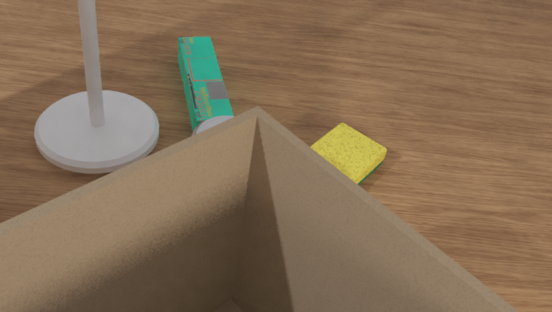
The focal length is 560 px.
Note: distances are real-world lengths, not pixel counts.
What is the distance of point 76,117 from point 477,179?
19.08 inches

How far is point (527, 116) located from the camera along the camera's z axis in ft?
2.617

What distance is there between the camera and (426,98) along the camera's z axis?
79.6 centimetres

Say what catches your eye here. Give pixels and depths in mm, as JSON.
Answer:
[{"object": "box", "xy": [202, 80], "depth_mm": 692}]

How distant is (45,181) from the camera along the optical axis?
588mm

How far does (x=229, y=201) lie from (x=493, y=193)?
396mm

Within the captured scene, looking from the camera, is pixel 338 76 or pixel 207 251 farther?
pixel 338 76

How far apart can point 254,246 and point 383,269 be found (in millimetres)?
134

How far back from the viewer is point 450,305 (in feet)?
0.987

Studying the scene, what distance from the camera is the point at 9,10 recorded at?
2.693ft

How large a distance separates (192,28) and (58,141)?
32.1cm

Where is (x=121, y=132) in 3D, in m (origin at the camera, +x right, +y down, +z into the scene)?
(-0.176, -0.026, 0.632)

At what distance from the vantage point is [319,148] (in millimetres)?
647

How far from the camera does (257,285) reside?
18.13 inches

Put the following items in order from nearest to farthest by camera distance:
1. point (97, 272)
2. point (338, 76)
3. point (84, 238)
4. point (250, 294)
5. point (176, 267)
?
point (84, 238)
point (97, 272)
point (176, 267)
point (250, 294)
point (338, 76)

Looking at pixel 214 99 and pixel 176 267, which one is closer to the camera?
pixel 176 267

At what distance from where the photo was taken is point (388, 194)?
25.26 inches

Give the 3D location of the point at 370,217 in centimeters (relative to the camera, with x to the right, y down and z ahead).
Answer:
(5.5, 3.6, 32.1)
